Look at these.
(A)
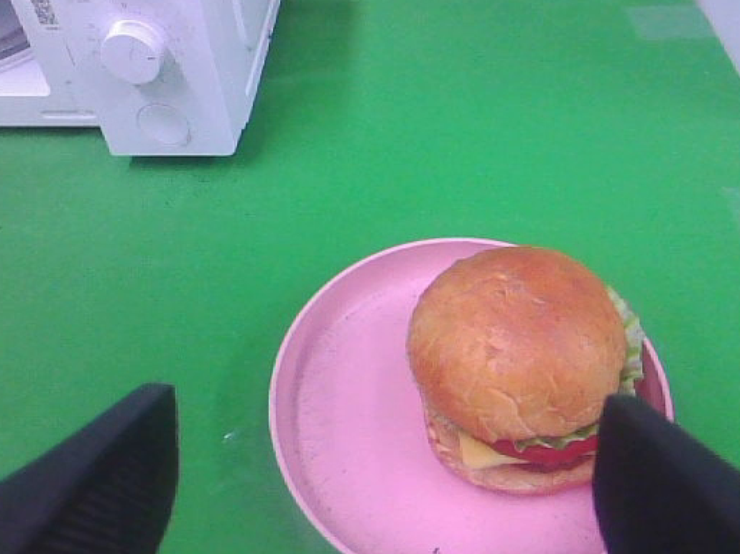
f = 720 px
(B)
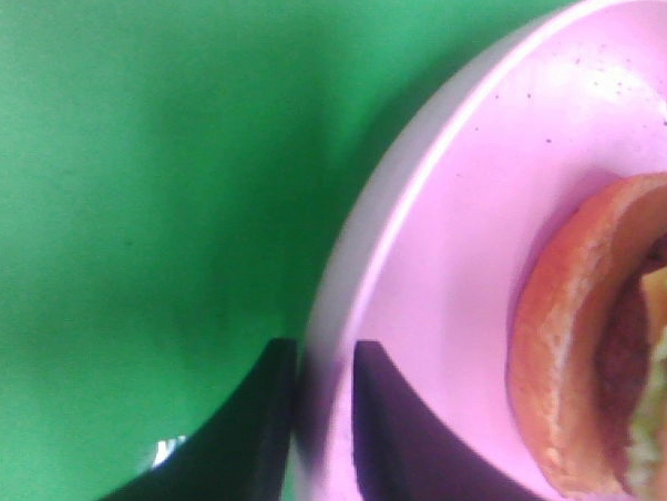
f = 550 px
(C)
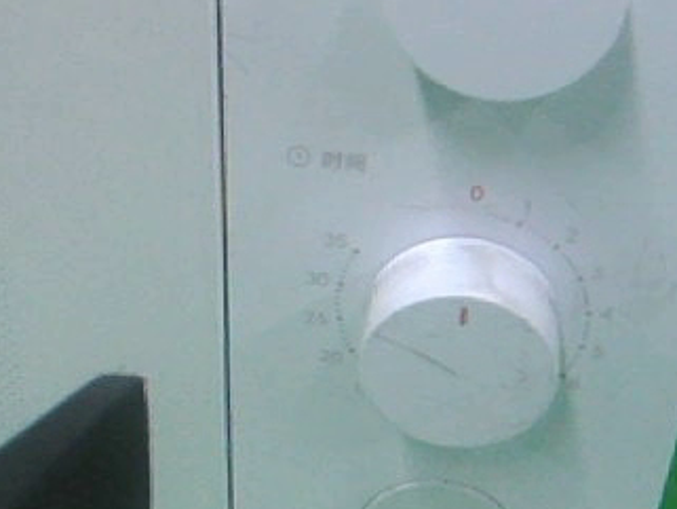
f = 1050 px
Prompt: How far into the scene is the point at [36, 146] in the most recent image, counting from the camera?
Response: 201 millimeters.

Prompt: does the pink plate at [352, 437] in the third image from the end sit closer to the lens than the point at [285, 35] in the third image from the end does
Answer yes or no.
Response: Yes.

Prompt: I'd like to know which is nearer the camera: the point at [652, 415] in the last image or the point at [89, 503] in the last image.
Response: The point at [89, 503] in the last image.

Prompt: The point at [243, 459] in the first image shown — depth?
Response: 390 millimeters.

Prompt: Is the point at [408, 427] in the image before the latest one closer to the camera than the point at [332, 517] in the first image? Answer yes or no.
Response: Yes.

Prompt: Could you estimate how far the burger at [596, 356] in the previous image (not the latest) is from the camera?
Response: 145 millimeters.

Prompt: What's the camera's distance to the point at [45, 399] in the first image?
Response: 423 millimeters.

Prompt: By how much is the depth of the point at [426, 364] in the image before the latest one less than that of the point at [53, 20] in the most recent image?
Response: 36 millimeters.

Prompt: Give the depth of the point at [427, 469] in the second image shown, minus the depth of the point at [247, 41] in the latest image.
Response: -103 millimeters.

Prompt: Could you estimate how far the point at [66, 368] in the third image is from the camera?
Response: 231 millimeters.

